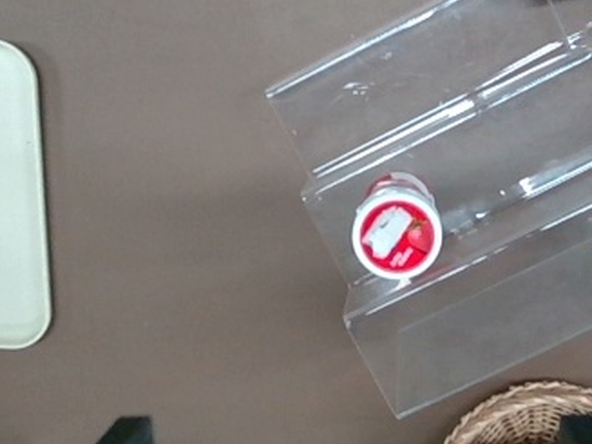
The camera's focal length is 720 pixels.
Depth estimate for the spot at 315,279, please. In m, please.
0.610 meters

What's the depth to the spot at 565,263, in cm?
52.6 centimeters

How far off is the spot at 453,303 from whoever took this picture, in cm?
58.3 centimeters

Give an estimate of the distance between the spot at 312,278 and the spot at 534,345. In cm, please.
19.6 centimeters

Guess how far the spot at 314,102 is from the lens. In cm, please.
56.8 centimeters

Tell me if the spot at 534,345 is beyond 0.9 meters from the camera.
Nope

